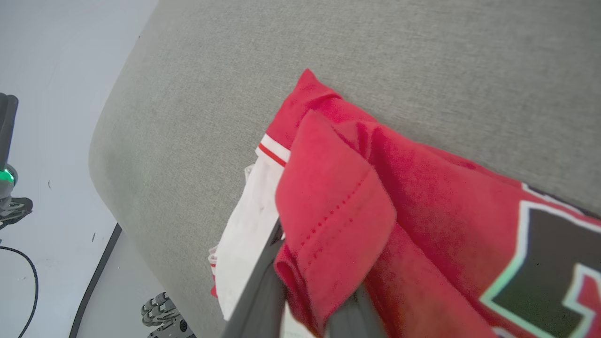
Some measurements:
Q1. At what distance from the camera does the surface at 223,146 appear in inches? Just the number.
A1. 9.0

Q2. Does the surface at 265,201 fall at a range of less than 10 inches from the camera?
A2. yes

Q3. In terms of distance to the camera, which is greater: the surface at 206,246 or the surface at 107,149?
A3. surface at 107,149

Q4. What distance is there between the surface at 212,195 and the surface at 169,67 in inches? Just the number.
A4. 9.4

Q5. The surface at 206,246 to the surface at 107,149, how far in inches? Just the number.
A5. 13.7

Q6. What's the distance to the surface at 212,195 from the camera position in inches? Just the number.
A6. 8.9

